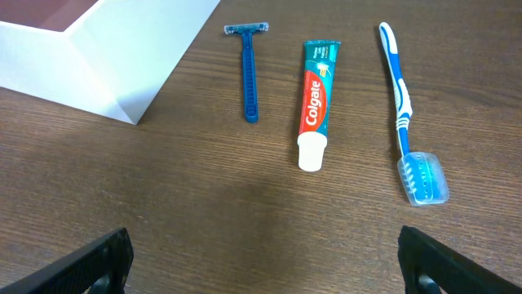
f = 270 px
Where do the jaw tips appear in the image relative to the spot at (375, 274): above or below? The jaw tips appear above the spot at (375, 274) in the image.
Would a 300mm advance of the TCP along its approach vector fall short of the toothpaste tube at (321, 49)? no
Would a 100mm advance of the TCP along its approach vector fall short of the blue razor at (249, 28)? yes
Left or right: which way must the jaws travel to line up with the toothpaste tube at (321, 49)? Pretty sure it's right.
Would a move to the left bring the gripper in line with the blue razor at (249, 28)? yes
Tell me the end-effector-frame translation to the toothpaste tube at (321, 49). You'd move 59mm right, 50mm up and 194mm forward.
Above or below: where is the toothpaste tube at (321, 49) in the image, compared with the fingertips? In the image, the toothpaste tube at (321, 49) is above the fingertips.
